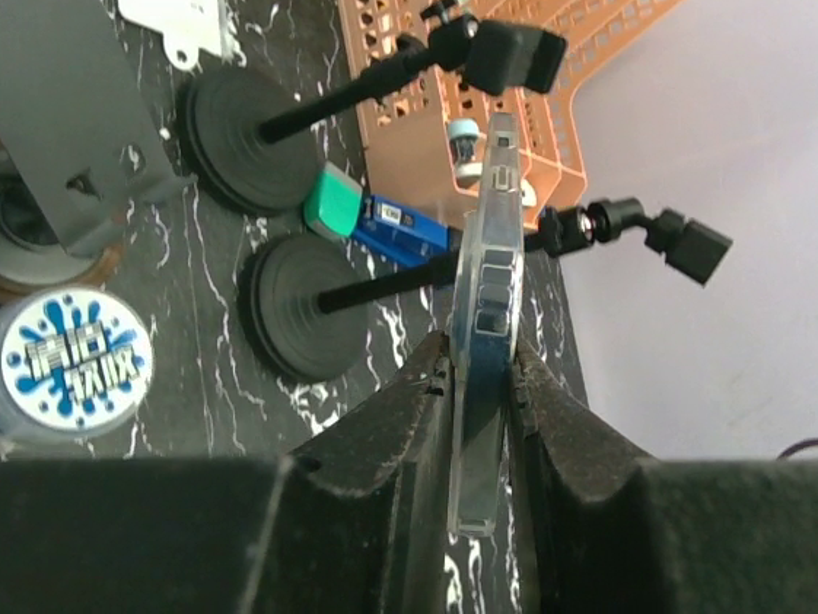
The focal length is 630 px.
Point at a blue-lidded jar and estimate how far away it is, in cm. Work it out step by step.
Location: (43, 358)
Edge pixels: (21, 301), (50, 444)
Apparent size = sqrt((50 - 21)**2 + (444 - 301)**2) = 146 px
Actual size ~ 5.8 cm
Depth = focal length * actual size / apparent size = 630 * 5.8 / 146 = 25.0 cm
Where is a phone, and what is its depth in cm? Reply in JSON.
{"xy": [487, 255], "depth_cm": 12.5}
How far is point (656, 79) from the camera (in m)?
0.88
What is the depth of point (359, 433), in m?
0.09
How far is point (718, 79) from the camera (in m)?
0.84
